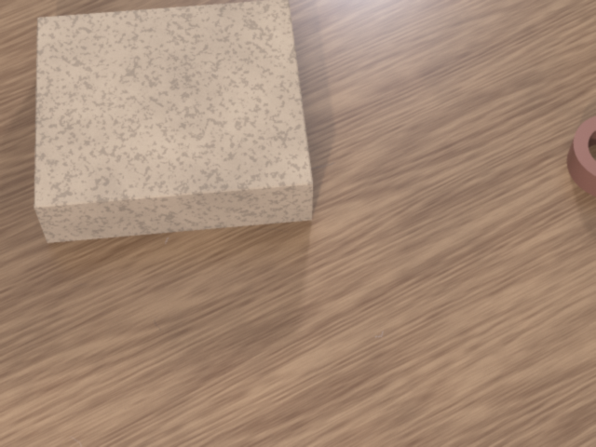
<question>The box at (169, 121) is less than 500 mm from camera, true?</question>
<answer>no</answer>
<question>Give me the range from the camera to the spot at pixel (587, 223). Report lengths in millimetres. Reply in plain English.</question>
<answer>Along the camera's viewing axis, the spot at pixel (587, 223) is 667 mm out.</answer>
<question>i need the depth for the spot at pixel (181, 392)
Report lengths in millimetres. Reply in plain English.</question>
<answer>In camera coordinates, the spot at pixel (181, 392) has a depth of 612 mm.</answer>
